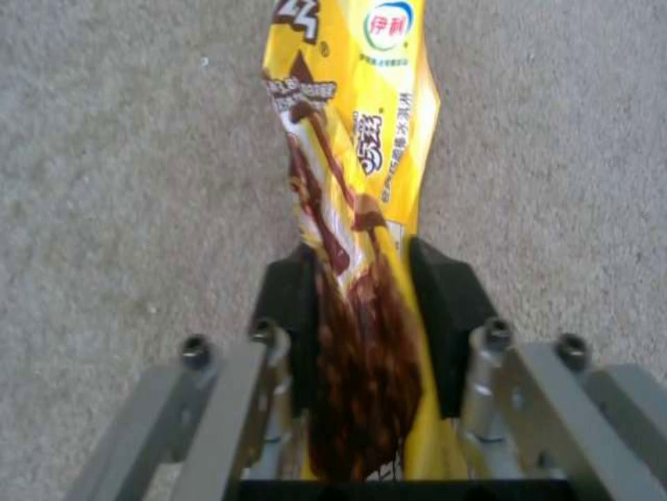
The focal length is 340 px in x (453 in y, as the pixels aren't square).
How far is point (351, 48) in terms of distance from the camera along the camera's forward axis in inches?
4.68

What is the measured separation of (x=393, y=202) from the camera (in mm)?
119

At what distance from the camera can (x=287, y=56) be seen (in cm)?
11.8

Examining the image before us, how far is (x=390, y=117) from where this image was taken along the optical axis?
120mm

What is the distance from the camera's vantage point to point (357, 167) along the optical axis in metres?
0.113

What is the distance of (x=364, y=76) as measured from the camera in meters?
0.119

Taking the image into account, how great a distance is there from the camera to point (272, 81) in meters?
0.117

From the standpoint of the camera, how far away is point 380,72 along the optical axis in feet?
0.393

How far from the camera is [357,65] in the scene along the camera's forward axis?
119 mm
